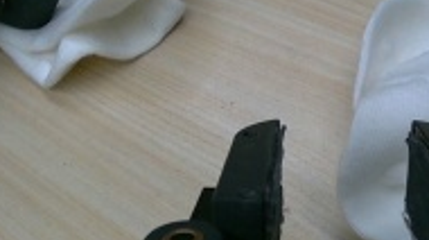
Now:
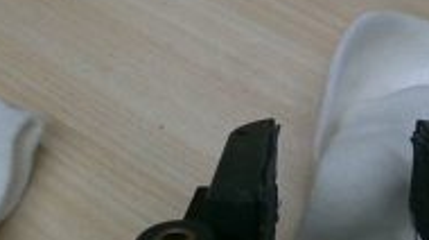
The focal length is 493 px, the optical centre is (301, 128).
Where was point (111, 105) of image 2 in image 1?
[192, 89]
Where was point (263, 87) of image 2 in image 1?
[312, 67]
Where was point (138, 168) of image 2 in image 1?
[215, 133]
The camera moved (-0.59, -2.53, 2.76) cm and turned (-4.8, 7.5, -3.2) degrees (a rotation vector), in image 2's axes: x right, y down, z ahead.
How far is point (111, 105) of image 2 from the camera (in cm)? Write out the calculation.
Match in image 1: (192, 89)
Lens distortion: small
Corrected for the turn = (192, 89) rotated by (4.8, -7.5, 3.2) degrees = (124, 36)
Shift in y = 36 - 105 = -69 px
Pixels from centre = 36 - 128 = -92 px
Depth = (focal length * move down - pixels from centre * move ahead) / shift = (493 * (-2.53) - (-92) * 2.76) / (-69) = (-1247.29 - (-253.92)) / (-69) = -993.37 / (-69) = 14.4 cm
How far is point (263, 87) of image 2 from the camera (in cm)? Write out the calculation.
Match in image 1: (312, 67)
Lens distortion: small
Corrected for the turn = (312, 67) rotated by (4.8, -7.5, 3.2) degrees = (252, 23)
Shift in y = 23 - 87 = -64 px
Pixels from centre = 23 - 128 = -105 px
Depth = (focal length * move down - pixels from centre * move ahead) / shift = (493 * (-2.53) - (-105) * 2.76) / (-64) = (-1247.29 - (-289.8)) / (-64) = -957.49 / (-64) = 15.0 cm
